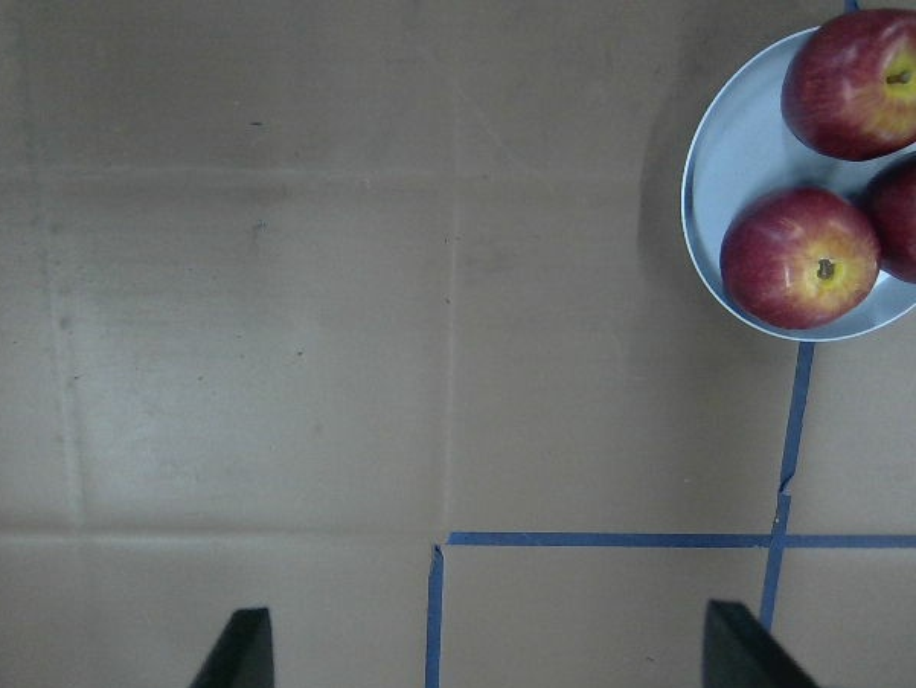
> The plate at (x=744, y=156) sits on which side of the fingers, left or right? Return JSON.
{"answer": "right"}
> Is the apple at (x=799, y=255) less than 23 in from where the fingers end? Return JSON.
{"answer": true}
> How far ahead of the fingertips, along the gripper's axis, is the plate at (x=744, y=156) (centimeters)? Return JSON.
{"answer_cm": 28.2}
